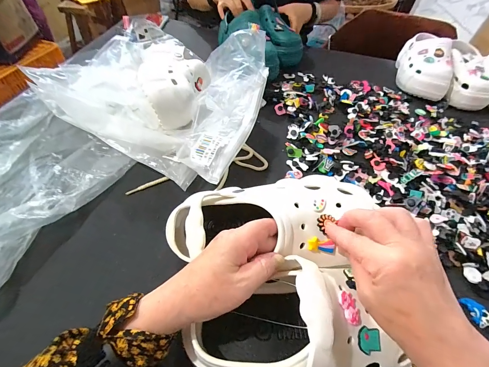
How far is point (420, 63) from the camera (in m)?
0.64
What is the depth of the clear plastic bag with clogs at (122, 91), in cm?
49.7
